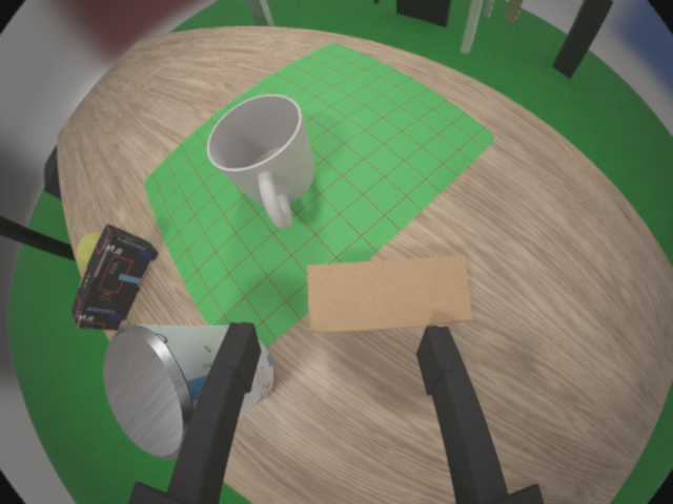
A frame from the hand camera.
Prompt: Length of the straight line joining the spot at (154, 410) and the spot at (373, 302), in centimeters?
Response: Approx. 13.1 cm.

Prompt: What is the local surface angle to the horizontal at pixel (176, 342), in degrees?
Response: Approx. 90 deg.

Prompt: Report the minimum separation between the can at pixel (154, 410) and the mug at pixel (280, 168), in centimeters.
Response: Approx. 8.2 cm.

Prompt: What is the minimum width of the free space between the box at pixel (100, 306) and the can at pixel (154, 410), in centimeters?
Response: Approx. 11.1 cm.

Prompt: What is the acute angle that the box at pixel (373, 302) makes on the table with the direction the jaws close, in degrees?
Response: Approx. 4 deg.

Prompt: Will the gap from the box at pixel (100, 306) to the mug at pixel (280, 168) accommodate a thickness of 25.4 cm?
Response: No.

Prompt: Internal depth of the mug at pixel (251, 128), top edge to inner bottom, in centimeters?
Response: Approx. 6.6 cm.

